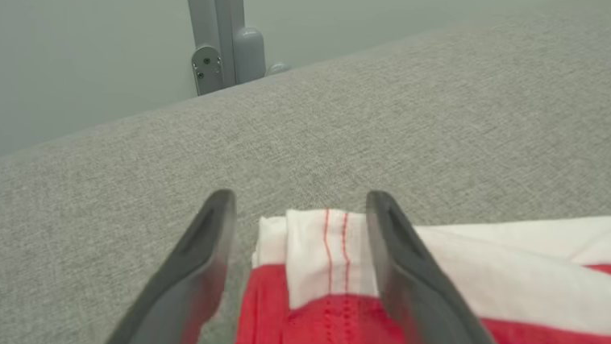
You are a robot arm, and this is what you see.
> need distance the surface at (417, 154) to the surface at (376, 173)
Roughly 2.1 cm
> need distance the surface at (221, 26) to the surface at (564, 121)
Roughly 36.1 cm
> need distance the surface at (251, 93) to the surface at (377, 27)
Roughly 43.5 cm
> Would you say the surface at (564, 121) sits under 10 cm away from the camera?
No
